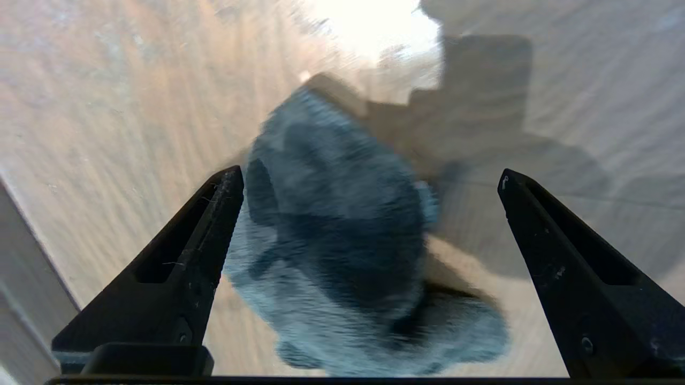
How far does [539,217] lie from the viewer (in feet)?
0.301

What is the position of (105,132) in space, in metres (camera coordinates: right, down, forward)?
(-0.121, -0.035, 0.179)

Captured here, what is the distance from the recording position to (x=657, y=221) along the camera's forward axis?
0.134 metres

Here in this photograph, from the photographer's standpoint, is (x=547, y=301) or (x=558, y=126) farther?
(x=558, y=126)

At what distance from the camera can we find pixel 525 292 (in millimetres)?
170

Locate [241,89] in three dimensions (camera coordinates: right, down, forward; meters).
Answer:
(-0.042, -0.046, 0.147)

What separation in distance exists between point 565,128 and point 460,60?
1.79 inches

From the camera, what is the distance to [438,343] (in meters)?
0.170

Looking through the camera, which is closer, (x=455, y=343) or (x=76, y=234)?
(x=455, y=343)

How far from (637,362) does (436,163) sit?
3.70 inches

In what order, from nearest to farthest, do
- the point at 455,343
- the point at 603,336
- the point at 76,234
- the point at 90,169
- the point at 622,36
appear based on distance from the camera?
1. the point at 603,336
2. the point at 622,36
3. the point at 455,343
4. the point at 90,169
5. the point at 76,234

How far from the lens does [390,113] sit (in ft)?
0.447

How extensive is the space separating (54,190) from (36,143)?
3.3cm

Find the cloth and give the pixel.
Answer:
[343, 251]

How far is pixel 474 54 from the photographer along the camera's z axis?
0.388ft

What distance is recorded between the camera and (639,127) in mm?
118

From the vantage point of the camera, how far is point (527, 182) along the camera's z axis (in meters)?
0.103

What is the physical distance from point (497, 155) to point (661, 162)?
5.4 centimetres
